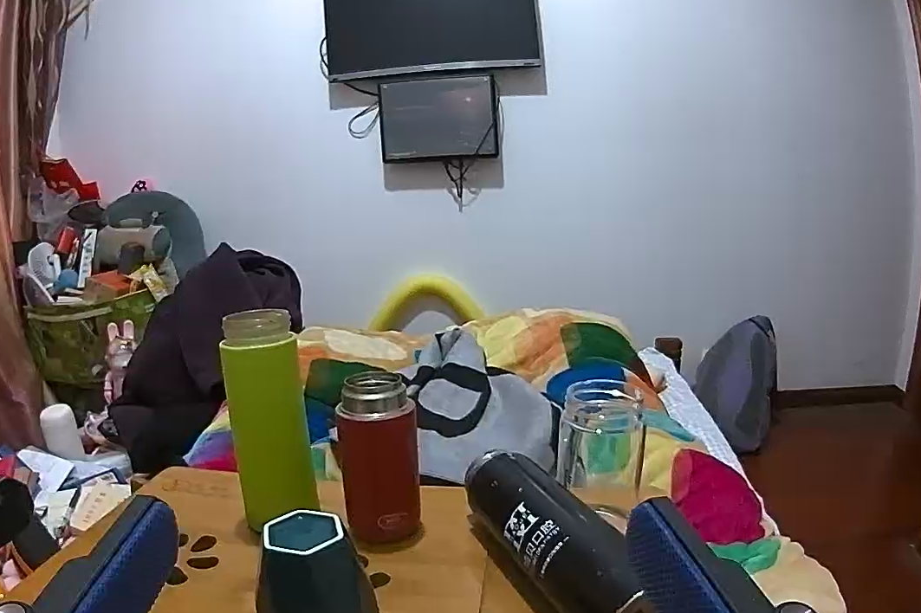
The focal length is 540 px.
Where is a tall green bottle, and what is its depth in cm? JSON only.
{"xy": [262, 385], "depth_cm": 39.5}
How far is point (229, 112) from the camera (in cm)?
187.2
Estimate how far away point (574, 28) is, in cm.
155.7
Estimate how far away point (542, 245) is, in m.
1.830
